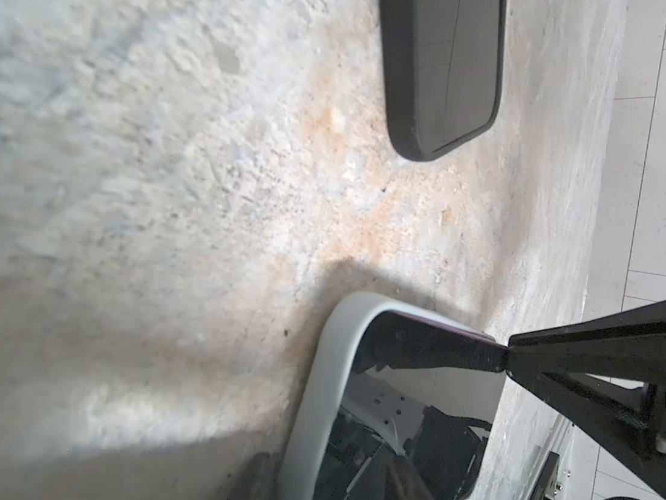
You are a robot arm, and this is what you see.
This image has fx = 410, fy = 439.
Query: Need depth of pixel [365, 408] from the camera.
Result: 4.3 inches.
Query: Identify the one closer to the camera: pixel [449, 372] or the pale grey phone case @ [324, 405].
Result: The pale grey phone case @ [324, 405].
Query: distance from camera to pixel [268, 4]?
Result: 3.1 inches.
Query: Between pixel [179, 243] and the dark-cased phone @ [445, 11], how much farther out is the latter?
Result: 1.8 inches.
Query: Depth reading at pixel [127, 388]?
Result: 2.7 inches.
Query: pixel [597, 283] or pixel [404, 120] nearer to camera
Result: Pixel [404, 120].
